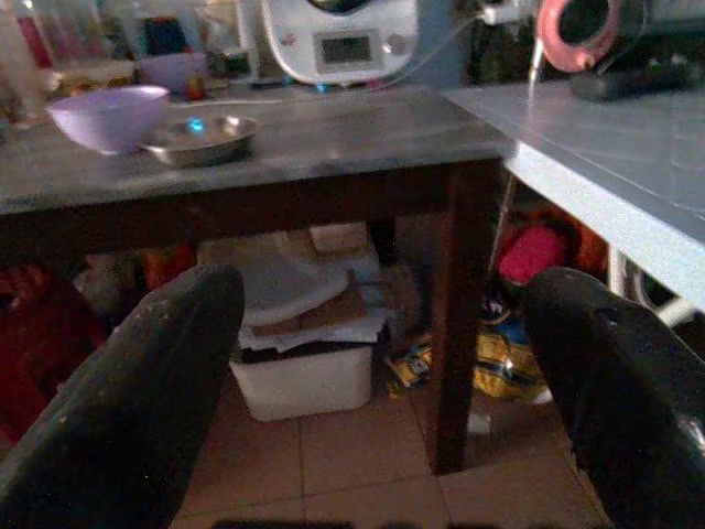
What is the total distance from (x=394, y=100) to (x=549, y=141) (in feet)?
0.973

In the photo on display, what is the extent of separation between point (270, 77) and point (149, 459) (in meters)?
0.955

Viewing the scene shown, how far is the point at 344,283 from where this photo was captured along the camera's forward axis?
1.016 metres

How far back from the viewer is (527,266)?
1.025m

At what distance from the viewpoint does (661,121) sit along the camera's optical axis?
55.4 centimetres

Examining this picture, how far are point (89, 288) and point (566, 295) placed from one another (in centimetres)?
111.0

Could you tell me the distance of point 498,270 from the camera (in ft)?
3.430

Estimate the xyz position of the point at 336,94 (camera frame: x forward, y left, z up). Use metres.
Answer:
(0.791, 0.030, 0.301)

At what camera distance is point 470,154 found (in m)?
0.514

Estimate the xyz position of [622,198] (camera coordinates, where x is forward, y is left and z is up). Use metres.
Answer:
(0.372, -0.225, 0.055)

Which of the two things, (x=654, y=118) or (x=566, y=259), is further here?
(x=566, y=259)

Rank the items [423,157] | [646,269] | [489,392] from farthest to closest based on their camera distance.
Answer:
1. [489,392]
2. [423,157]
3. [646,269]

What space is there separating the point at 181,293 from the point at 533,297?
0.070 m

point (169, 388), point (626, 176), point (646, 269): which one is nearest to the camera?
point (169, 388)

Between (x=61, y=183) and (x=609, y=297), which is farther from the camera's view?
(x=61, y=183)

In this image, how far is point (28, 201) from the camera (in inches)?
18.55

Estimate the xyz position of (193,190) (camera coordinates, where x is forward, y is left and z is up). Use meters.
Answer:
(0.486, 0.174, 0.081)

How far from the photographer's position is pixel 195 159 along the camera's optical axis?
19.50 inches

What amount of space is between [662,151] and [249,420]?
96.1 cm

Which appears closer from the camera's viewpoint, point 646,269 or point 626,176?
point 646,269

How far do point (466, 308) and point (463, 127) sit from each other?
0.263m

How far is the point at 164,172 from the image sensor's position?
50.5 centimetres

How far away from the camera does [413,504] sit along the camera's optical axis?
886 millimetres
